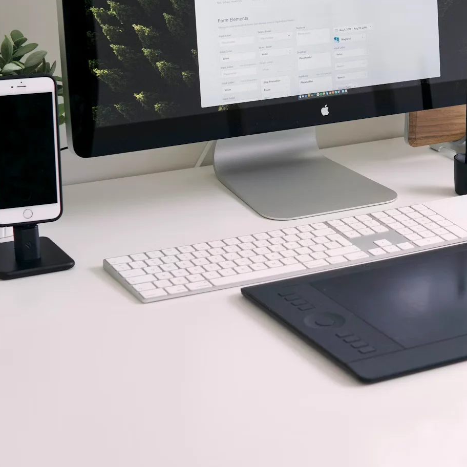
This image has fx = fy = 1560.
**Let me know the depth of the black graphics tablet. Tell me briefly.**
Looks like 1.49 meters.

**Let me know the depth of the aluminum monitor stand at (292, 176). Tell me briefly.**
Looks like 1.83 meters.

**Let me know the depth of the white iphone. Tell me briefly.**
Looks like 1.57 meters.

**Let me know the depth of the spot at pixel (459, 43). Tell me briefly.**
Looks like 1.84 meters.

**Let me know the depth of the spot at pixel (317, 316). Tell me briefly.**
Looks like 1.47 meters.

